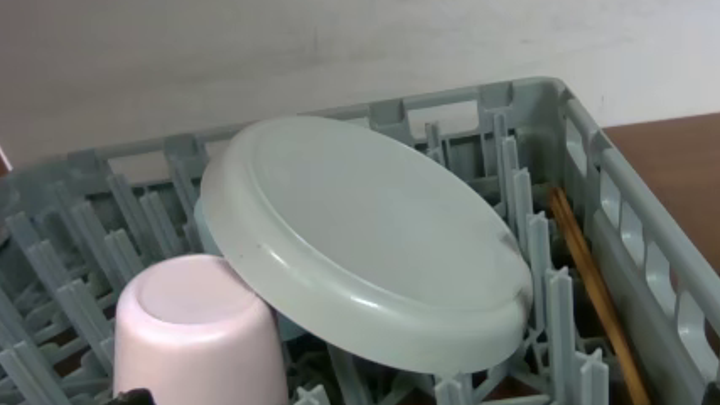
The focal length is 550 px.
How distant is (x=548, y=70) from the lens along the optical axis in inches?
22.04

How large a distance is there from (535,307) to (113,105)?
543 millimetres

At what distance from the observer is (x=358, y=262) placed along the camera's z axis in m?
0.232

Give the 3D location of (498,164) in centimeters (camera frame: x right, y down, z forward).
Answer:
(11.7, -3.2, 45.3)

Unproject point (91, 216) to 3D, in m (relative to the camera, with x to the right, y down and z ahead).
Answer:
(-0.221, 0.013, 0.487)

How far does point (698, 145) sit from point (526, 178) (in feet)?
0.901

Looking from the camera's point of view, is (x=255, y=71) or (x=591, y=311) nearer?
(x=591, y=311)

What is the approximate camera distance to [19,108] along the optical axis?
679mm

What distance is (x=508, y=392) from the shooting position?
28.5 cm

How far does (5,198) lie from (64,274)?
0.365 feet

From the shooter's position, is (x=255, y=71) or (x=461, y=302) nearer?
(x=461, y=302)

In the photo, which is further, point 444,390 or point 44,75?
point 44,75

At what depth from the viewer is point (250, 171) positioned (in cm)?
25.5

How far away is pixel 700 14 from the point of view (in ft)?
1.666

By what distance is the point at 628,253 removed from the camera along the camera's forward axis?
0.284 m

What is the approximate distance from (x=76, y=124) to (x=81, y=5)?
0.137m

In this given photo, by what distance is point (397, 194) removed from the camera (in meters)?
0.295

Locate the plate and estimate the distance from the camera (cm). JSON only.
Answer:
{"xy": [365, 242], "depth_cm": 24.7}
